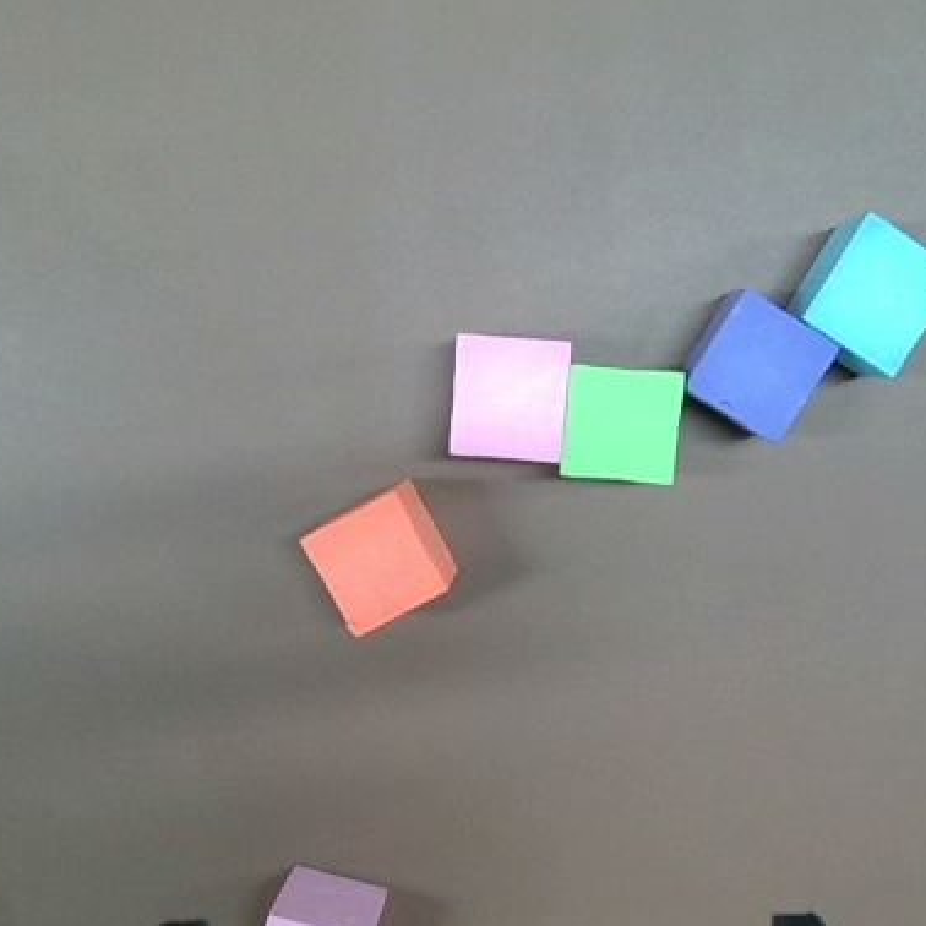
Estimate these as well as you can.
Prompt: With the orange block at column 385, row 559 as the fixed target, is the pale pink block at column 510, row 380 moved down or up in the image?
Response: down

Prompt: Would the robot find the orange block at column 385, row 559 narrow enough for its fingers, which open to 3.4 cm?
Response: no

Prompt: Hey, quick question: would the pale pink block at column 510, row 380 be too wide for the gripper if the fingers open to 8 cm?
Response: no

